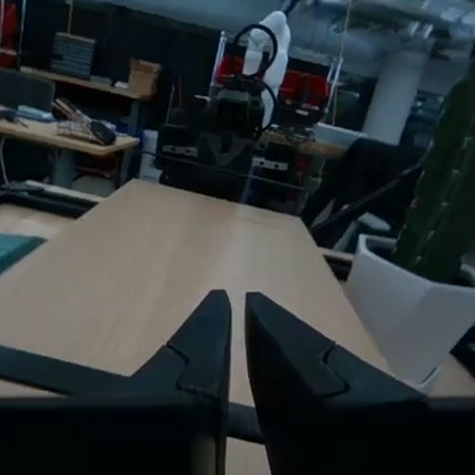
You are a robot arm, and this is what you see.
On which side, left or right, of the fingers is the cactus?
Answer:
Right.
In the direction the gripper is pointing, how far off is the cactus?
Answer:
31.3 centimeters.
